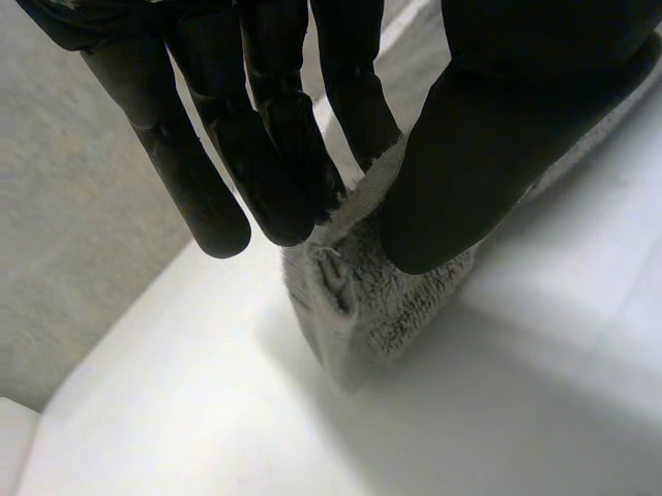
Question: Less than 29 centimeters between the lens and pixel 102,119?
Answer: No.

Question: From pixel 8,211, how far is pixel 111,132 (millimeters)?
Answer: 152 millimeters.

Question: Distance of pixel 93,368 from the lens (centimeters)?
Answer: 48.9 centimeters.

